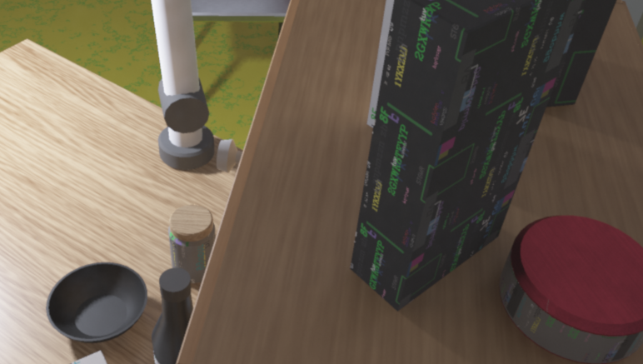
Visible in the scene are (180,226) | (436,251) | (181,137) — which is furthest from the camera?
(181,137)

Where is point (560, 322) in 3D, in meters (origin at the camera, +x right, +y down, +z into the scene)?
(0.124, 0.073, 0.362)

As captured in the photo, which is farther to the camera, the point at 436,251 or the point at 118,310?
the point at 118,310

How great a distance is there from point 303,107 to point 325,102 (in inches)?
0.72

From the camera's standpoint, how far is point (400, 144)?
13.03 inches

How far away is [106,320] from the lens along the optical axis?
0.91 m

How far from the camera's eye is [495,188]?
15.34 inches

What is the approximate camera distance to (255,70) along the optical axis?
8.769ft

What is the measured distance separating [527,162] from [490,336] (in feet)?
0.52

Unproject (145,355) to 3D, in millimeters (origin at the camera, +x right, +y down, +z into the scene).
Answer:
(-221, 218, 882)

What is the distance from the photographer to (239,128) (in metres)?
2.41

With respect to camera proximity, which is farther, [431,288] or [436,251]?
[431,288]

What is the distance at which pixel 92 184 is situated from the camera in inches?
43.07

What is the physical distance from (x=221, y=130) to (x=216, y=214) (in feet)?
4.47

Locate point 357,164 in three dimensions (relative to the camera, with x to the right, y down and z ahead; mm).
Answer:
(25, -12, 484)

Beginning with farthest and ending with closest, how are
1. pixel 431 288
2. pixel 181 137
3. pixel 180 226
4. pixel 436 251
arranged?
pixel 181 137, pixel 180 226, pixel 431 288, pixel 436 251

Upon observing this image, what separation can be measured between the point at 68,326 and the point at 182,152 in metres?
0.34

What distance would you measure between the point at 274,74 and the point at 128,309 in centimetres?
47.8

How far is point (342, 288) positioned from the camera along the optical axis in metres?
0.40

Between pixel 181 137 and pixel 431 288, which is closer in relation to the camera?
pixel 431 288

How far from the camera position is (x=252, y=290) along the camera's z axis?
0.40 m

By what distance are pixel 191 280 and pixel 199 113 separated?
0.26 meters

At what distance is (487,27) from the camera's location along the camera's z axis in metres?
0.28
